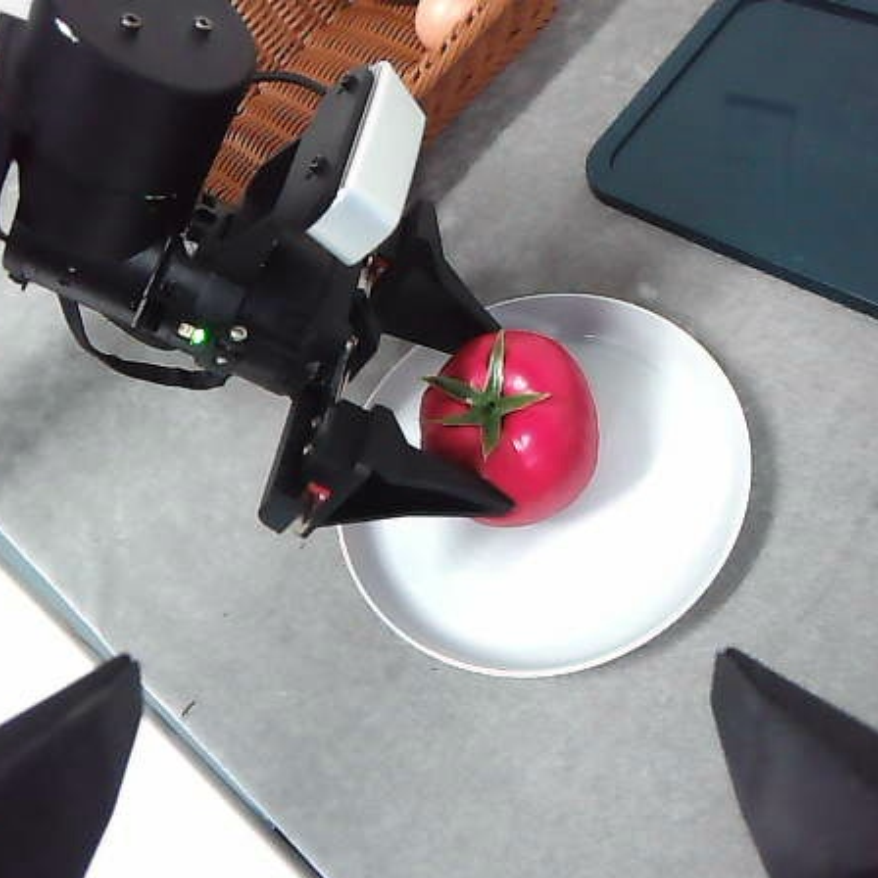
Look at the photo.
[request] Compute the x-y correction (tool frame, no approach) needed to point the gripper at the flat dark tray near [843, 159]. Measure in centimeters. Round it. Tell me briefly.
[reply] Adjust 20 cm right and 6 cm up.
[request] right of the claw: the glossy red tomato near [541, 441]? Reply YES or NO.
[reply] YES
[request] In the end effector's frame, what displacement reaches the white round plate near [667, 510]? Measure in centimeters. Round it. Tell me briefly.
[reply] You'd move 10 cm right, 8 cm down and 24 cm forward.
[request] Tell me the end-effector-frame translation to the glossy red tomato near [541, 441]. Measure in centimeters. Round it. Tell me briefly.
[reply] Move 4 cm right, 4 cm down and 22 cm forward.
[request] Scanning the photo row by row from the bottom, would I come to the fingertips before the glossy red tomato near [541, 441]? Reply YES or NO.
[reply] YES.
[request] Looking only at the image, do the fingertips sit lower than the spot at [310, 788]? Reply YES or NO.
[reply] NO.
